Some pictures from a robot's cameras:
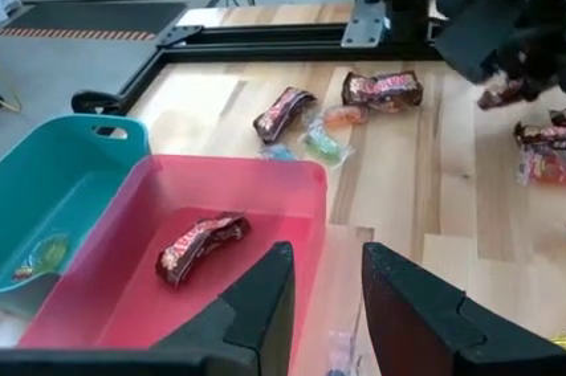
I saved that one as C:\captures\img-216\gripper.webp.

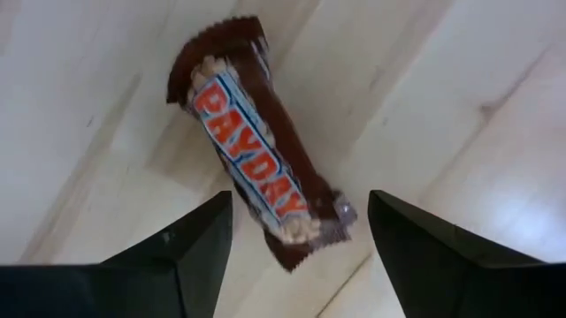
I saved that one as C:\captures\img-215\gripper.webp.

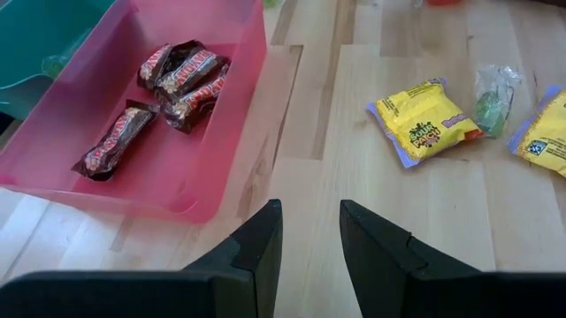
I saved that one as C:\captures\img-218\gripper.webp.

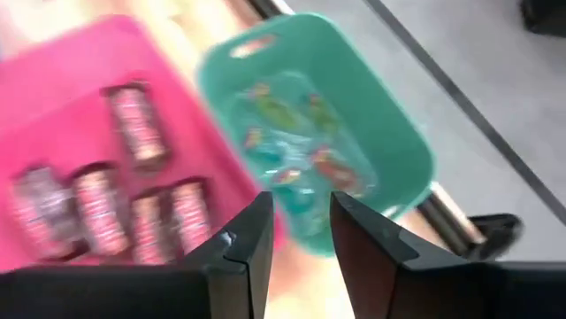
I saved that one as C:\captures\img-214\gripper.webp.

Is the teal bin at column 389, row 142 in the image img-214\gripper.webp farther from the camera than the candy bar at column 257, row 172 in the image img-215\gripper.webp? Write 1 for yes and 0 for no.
1
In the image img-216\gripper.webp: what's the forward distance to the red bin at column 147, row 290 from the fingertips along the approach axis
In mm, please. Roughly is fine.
~233 mm.
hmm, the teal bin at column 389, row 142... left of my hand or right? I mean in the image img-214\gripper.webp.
Right.
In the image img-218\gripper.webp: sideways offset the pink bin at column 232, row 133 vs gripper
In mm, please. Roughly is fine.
Left 60 mm.
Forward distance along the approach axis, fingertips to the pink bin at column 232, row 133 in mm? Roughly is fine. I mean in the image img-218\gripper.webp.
~164 mm.
